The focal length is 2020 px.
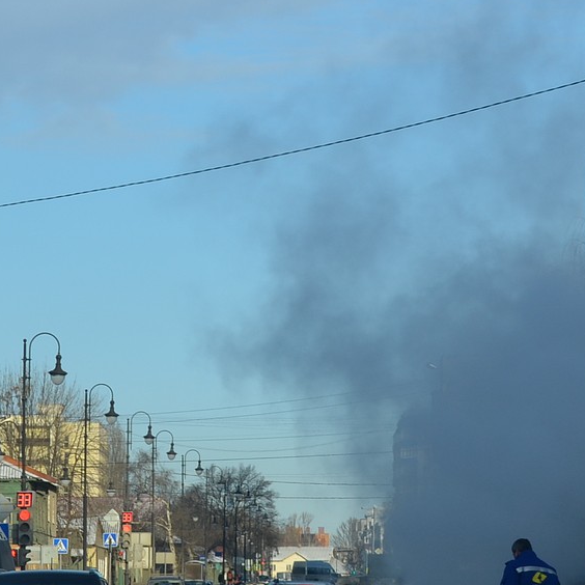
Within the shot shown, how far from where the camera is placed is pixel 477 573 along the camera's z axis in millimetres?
22808

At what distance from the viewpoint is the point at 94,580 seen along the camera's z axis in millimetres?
25053

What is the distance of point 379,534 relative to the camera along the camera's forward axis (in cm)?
2473

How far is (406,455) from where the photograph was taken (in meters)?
24.0
